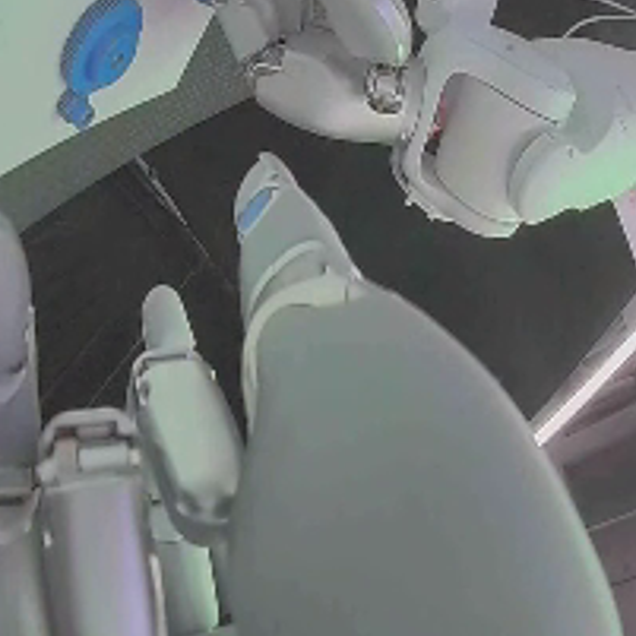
Find the distance between the spot at pixel (501, 305) and the spot at pixel (530, 362). [mm] A rough figure will do.

175

Range to the spot at pixel (501, 305)? [mm] A rough figure will do.

1143

Range to the spot at pixel (615, 270)? [mm] A rough figure will do.

1093

What's the z-distance of the spot at pixel (140, 80) from the camera? [mm] A rough figure will do.

342

Tell me if the spot at pixel (602, 466) is nearer to the camera than 5800 millimetres. (yes/no)

yes

Estimate the camera's range to the spot at pixel (68, 93). [mm] A rough figure will do.

247

